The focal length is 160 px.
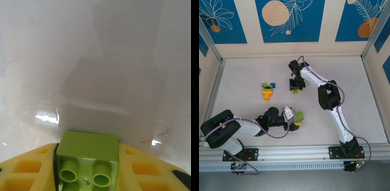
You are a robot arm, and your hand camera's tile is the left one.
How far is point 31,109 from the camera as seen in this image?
0.09 meters

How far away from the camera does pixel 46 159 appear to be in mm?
70

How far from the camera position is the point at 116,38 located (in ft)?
0.22

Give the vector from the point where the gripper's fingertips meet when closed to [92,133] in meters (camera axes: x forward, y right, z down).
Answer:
(-0.004, 0.004, -0.012)

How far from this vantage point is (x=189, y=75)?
7.1 centimetres

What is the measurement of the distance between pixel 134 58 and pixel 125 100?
0.071ft

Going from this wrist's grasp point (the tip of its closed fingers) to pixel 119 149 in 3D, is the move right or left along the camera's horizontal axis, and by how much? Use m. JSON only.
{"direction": "right", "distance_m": 0.018}

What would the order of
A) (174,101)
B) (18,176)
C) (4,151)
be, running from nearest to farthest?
(18,176), (174,101), (4,151)

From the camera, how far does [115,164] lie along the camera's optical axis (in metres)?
0.07

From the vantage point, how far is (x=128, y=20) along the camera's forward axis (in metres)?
0.07

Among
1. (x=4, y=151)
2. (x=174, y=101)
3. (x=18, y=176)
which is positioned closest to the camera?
(x=18, y=176)

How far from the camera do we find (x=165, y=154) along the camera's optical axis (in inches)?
3.57

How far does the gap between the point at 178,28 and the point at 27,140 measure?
10.5 cm

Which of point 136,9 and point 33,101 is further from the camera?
point 33,101

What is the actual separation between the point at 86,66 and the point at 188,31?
0.145 ft

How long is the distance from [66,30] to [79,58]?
0.046 feet

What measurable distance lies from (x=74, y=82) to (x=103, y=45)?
2.3cm

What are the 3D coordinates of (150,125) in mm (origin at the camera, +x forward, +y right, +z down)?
(84, 29, 16)

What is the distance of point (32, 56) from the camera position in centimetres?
7.7

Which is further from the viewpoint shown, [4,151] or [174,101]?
[4,151]

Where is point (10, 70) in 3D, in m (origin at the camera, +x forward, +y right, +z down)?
(0.082, -0.046, -0.014)

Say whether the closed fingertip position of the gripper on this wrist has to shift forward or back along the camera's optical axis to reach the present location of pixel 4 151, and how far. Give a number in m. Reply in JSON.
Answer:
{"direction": "forward", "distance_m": 0.017}

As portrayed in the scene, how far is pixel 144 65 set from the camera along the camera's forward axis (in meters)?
0.07

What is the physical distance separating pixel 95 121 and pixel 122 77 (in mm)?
29

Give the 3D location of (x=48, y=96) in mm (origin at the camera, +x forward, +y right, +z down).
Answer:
(85, -26, 0)

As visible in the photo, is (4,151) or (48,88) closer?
(48,88)

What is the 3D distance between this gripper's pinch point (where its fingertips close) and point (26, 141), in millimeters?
42
